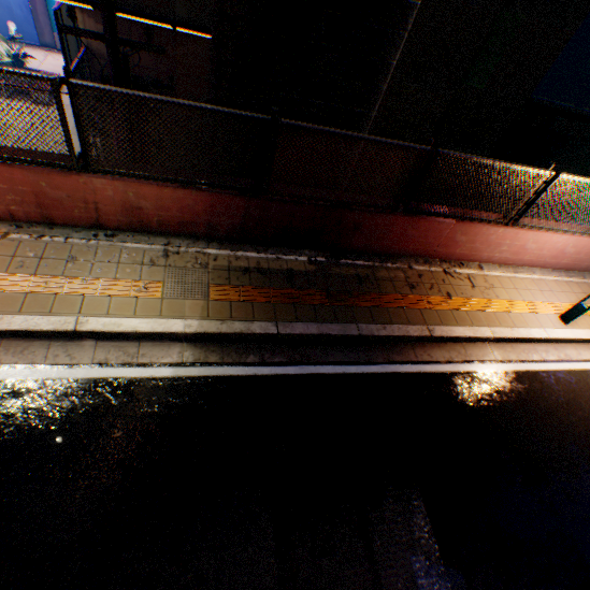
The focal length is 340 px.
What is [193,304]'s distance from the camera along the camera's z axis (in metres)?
5.22

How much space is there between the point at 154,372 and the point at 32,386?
1.38 metres

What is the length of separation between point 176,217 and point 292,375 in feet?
10.5

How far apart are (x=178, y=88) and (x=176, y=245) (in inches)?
455

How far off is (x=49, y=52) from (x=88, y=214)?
985 inches

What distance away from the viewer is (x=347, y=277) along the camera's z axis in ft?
21.3

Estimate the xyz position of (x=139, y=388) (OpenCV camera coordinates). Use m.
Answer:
(-2.04, 1.23, 4.41)

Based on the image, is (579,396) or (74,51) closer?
(579,396)

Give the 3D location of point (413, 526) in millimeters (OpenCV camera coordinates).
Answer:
(1462, 2869, 4148)

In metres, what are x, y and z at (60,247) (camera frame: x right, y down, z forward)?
(-3.61, -0.72, 5.29)

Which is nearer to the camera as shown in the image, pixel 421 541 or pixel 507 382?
pixel 421 541

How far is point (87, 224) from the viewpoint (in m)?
5.55

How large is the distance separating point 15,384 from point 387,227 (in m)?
6.17

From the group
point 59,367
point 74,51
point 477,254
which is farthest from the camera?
point 74,51

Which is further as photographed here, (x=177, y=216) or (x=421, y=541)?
(x=177, y=216)

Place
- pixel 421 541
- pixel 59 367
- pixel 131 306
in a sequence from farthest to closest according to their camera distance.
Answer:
pixel 131 306 > pixel 59 367 > pixel 421 541

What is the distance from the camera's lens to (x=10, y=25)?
826 inches

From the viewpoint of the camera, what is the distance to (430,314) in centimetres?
640

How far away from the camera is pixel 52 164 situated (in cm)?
473

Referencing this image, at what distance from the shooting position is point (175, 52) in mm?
13362

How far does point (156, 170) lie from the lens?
5.01 meters

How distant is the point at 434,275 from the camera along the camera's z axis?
7.19 meters

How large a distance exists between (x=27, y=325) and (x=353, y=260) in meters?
5.32
